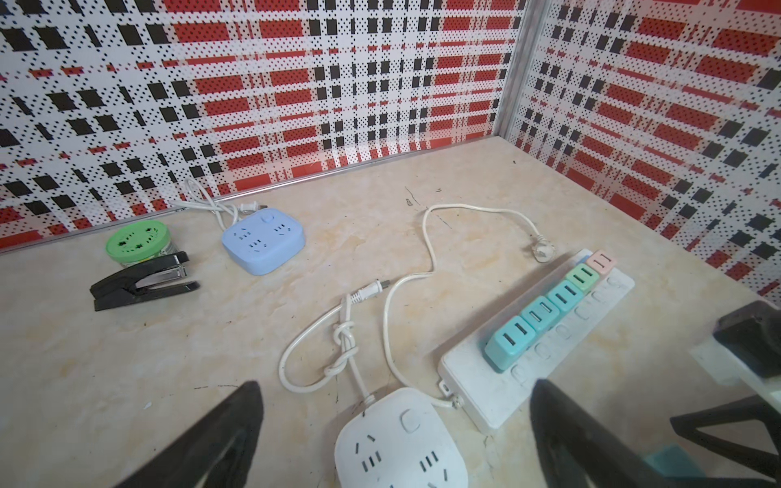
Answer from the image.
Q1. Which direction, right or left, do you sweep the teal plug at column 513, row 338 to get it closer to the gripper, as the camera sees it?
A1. left

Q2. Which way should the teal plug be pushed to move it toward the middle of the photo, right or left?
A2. left

